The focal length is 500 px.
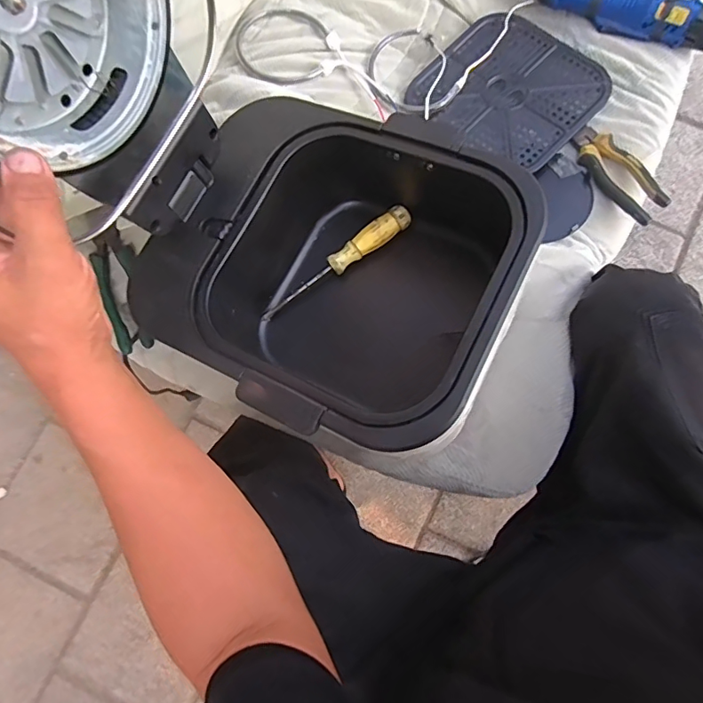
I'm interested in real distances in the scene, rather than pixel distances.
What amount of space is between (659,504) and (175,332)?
1.569 ft

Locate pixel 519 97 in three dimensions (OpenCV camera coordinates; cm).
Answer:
(22.3, -33.7, 65.0)

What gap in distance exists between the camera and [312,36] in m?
0.65

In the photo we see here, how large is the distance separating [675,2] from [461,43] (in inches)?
10.39

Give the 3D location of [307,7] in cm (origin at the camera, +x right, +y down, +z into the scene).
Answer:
(-5.9, -46.0, 65.9)

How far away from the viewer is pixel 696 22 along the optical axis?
60.7 cm

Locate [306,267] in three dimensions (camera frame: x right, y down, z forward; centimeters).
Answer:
(-5.2, -9.6, 57.0)

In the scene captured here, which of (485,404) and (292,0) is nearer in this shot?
(485,404)

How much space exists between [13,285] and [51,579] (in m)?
0.89

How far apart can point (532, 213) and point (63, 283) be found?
0.34m

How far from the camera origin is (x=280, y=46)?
0.64 metres

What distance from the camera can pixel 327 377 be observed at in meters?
0.54

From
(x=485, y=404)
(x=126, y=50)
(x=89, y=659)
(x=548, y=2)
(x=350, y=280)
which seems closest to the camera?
(x=126, y=50)

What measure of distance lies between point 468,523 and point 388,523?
0.15 m

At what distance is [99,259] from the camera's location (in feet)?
1.89

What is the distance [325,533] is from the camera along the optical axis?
50.0cm

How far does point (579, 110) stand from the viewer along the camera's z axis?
0.63 m

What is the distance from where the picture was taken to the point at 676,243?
99.2cm

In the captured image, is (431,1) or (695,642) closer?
(695,642)

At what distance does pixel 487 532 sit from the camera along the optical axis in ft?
3.03

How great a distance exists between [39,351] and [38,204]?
3.35 inches

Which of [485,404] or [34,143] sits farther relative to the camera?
[485,404]

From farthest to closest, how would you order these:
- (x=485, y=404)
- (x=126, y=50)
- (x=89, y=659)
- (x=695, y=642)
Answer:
(x=89, y=659) > (x=485, y=404) > (x=126, y=50) > (x=695, y=642)
